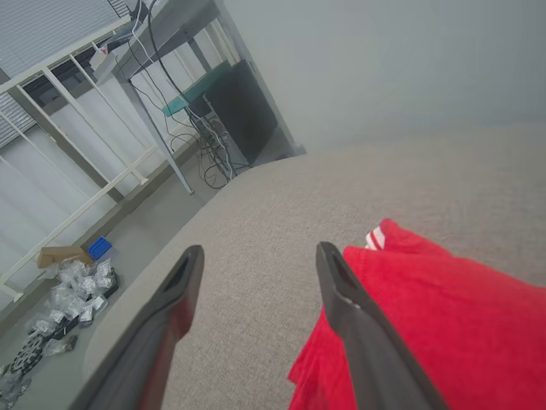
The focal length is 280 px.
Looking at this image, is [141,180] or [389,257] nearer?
[389,257]

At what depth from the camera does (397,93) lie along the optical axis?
0.636 meters

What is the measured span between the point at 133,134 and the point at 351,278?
7.855 feet

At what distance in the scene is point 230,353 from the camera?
0.243 metres

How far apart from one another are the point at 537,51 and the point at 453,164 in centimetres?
35.6

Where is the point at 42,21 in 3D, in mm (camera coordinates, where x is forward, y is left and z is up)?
(1706, 1440, 1152)

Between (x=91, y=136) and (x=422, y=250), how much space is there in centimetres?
232.3

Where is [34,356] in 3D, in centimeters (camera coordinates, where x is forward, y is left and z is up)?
(115.5, 110.5, -69.6)

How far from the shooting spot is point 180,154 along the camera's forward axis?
2.235 m

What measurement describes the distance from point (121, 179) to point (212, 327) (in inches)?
84.87

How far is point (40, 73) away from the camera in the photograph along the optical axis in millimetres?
1714

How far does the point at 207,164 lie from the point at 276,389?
1.950 m

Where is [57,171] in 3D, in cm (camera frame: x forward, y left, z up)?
(183.3, 146.7, 23.4)

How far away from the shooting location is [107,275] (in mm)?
1352

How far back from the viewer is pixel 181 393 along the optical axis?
239mm

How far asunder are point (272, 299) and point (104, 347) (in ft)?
0.884

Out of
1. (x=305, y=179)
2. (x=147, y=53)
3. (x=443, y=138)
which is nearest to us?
(x=443, y=138)

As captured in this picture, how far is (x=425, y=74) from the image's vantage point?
580mm

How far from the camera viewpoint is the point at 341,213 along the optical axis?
31.7 centimetres

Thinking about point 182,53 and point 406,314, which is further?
point 182,53

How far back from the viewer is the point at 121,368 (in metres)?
0.056

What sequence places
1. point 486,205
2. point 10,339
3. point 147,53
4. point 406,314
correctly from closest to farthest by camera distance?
1. point 406,314
2. point 486,205
3. point 147,53
4. point 10,339

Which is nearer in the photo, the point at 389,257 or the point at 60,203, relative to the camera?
the point at 389,257
